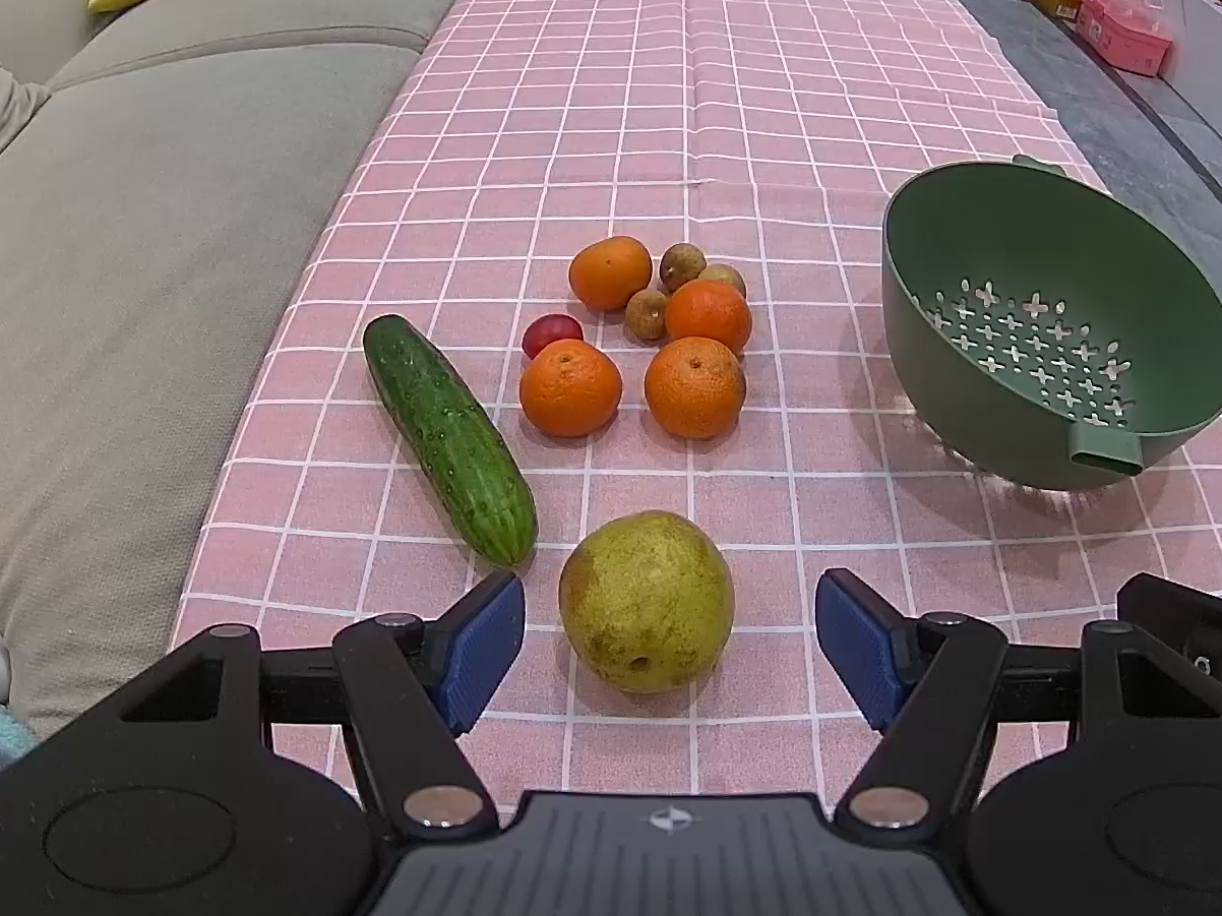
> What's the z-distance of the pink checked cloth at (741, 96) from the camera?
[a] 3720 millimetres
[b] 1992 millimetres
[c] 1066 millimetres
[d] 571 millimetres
d
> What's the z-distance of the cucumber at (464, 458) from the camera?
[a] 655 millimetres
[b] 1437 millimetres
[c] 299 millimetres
c
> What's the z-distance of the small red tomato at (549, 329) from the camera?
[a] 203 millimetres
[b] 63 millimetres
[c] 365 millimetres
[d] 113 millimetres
c
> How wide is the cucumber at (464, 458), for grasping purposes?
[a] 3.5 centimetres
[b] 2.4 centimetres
a
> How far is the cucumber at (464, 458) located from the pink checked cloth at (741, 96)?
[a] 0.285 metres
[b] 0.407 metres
b
